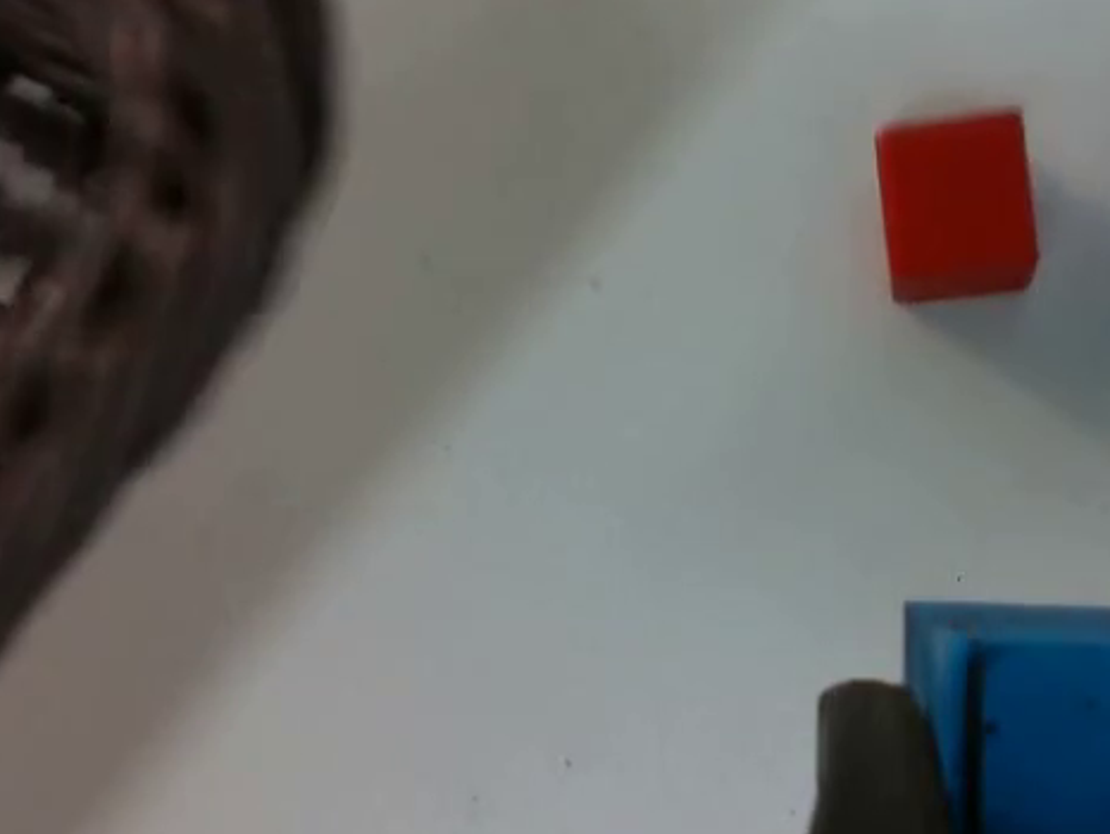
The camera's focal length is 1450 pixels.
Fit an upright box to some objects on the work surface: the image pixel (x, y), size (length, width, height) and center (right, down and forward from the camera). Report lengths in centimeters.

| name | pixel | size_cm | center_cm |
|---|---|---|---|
| red cube | [956, 196] | [3.1, 2.8, 3.0] | [8.0, -4.0, 28.6] |

